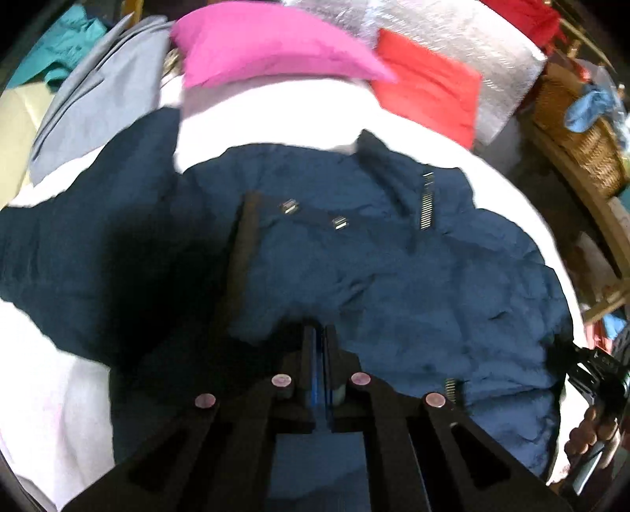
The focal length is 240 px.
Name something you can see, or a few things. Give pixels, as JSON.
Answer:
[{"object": "white bed", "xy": [59, 394]}]

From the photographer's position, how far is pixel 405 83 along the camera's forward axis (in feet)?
1.719

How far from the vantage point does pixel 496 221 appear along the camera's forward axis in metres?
0.269

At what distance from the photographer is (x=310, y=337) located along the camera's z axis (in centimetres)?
11.1

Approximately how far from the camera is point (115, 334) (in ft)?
0.305

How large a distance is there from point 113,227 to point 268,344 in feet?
0.369

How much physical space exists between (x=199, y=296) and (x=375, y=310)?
4.58 inches

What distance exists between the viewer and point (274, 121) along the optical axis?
32.8 cm

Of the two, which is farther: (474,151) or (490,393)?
(474,151)

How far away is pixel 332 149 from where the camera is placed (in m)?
0.324

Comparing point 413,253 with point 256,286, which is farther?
point 413,253

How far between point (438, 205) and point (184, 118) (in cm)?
41.5

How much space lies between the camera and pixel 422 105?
538mm

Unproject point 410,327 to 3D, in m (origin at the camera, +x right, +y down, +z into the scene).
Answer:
(0.068, 0.040, 0.159)

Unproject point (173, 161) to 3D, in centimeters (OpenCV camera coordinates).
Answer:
(-9.7, -7.5, 13.4)

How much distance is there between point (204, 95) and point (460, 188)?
0.448 metres

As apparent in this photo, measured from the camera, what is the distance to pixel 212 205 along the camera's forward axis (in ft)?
0.582

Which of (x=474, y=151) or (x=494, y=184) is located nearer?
(x=494, y=184)
